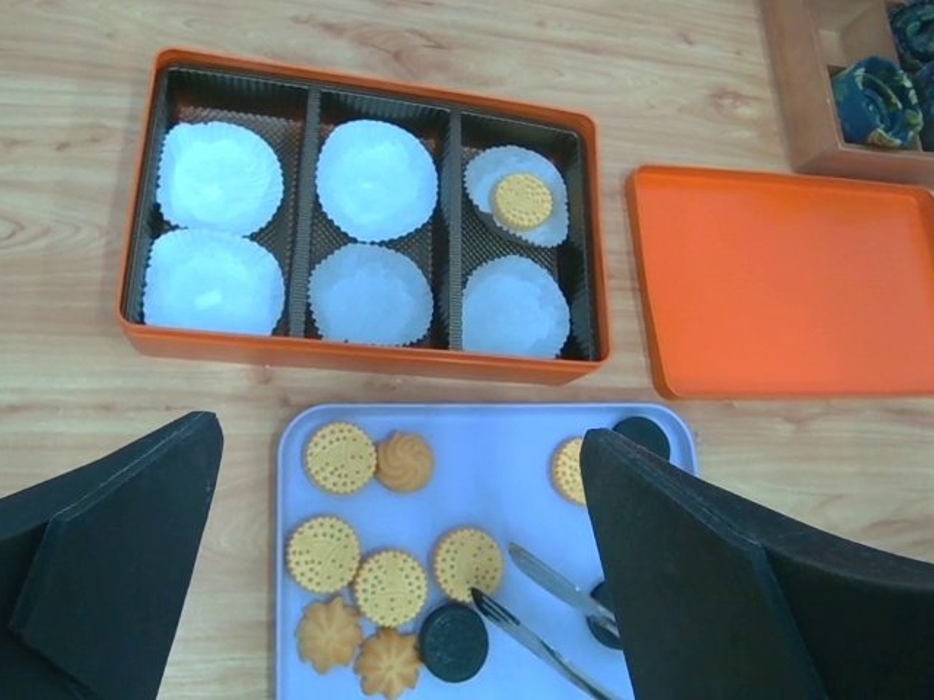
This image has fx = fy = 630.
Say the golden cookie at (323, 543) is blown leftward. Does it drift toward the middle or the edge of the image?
the edge
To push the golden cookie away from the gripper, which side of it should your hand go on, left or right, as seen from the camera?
right
